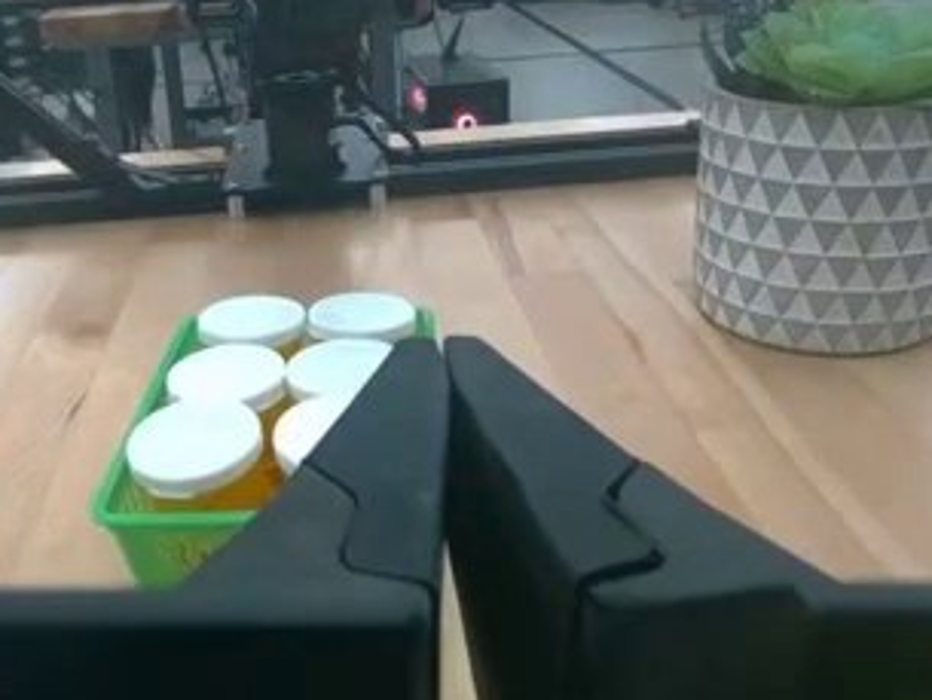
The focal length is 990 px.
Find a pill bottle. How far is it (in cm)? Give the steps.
Position in the image: (359, 316)
Edge pixels: (310, 317), (414, 317)
Size in pixels = 414 − 310 = 104 px
Actual size ≈ 4.3 cm
Distance from the camera = focal length × actual size ÷ size in pixels = 990 × 4.3 ÷ 104 = 40.9 cm
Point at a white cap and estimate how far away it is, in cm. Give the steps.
Position in the image: (194, 441)
Edge pixels: (126, 449), (261, 449)
Size in pixels = 261 − 126 = 135 px
Actual size ≈ 4.5 cm
Distance from the camera = focal length × actual size ÷ size in pixels = 990 × 4.5 ÷ 135 = 33.0 cm
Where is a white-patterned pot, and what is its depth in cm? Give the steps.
Position in the image: (832, 203)
Edge pixels: (837, 108), (837, 353)
Size in pixels = 353 − 108 = 245 px
Actual size ≈ 12.2 cm
Distance from the camera = focal length × actual size ÷ size in pixels = 990 × 12.2 ÷ 245 = 49.3 cm
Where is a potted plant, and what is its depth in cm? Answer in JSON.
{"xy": [838, 120], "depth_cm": 45.5}
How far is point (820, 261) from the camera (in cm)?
47.6
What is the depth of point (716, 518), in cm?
6.6
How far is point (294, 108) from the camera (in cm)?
74.9
